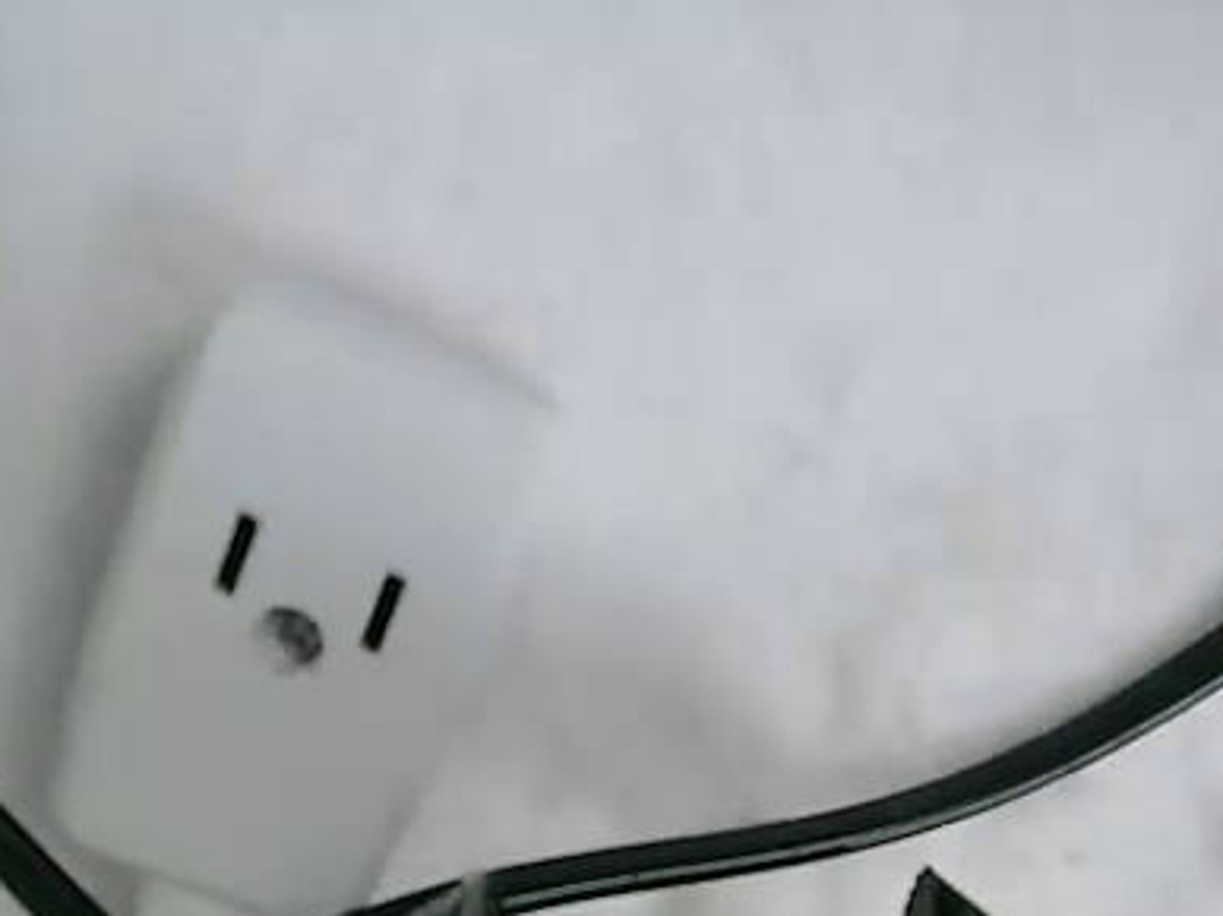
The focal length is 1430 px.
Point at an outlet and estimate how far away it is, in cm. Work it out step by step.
Location: (295, 623)
Endpoints: (193, 882), (410, 325)
Size in the image = √((410 − 193)² + (882 − 325)²) = 598 px
True size ≈ 4.8 cm
Depth = focal length × true size ÷ size in the image = 1430 × 4.8 ÷ 598 = 11.5 cm
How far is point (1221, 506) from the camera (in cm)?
12.5
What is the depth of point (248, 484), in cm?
10.9
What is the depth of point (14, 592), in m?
0.125
